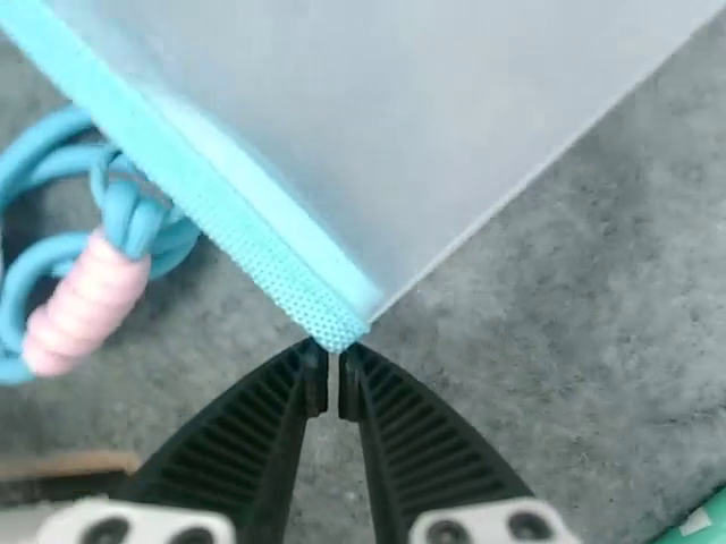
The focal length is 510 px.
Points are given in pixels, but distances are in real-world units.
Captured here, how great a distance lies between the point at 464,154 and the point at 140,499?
10.7 cm

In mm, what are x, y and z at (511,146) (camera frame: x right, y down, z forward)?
(37, -34, 139)

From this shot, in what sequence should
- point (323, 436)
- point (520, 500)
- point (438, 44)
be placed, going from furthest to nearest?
point (323, 436) → point (438, 44) → point (520, 500)

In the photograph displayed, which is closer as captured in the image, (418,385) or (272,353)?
(418,385)

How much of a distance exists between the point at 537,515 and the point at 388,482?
25 millimetres

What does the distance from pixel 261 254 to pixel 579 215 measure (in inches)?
3.63

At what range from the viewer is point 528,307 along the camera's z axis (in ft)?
0.504

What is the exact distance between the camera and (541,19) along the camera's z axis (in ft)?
0.431

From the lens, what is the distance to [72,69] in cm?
10.3

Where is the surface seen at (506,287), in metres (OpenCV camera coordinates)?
(0.039, 0.004, 0.151)

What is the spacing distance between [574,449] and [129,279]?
0.472 feet

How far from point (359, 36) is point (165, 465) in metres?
0.104

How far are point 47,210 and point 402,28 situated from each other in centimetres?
10.0

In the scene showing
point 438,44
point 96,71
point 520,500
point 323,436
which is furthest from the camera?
point 323,436

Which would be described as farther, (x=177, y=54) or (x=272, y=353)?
(x=272, y=353)

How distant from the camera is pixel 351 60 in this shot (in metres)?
0.128

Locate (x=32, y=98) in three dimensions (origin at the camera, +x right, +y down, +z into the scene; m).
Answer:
(-0.081, -0.042, 0.122)

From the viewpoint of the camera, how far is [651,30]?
13.6 cm

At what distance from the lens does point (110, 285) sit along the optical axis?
11.5 cm

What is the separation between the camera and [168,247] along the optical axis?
0.421 ft

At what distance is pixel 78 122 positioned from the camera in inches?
4.80

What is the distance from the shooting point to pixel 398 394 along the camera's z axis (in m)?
0.110
